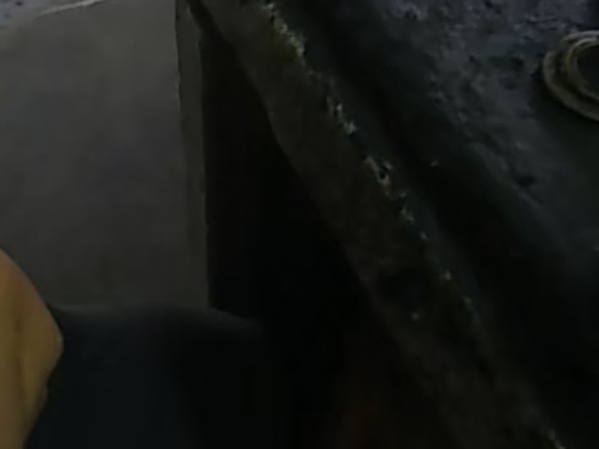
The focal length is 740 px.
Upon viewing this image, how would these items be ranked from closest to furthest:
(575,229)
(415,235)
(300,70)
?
(575,229) → (415,235) → (300,70)

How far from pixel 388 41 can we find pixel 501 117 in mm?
54

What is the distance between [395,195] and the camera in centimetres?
27.6

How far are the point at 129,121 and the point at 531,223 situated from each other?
4.042 ft

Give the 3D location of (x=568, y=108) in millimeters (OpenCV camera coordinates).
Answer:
(99, -43, 273)

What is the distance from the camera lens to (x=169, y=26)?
145.3 cm

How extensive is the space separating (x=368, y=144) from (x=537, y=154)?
0.209 feet

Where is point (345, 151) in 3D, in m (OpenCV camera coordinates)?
(0.019, -0.030, 0.297)

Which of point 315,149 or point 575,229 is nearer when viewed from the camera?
point 575,229

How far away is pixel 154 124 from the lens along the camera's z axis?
1.37m

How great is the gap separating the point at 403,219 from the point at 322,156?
2.32 inches

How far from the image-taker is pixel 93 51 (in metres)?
1.45

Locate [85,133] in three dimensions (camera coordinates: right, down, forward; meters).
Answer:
(-0.406, -0.173, 1.391)

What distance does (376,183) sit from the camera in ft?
0.93

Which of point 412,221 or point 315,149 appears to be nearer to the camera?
point 412,221

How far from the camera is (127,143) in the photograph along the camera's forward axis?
136.2 cm

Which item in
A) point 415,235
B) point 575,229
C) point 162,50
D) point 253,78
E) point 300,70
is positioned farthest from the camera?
point 162,50

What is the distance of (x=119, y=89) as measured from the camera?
1.43 metres

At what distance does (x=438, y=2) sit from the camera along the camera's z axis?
30.7 centimetres

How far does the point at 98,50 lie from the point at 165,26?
14.1 cm

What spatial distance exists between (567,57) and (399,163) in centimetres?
7.8

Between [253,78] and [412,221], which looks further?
[253,78]

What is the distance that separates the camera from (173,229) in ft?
3.93
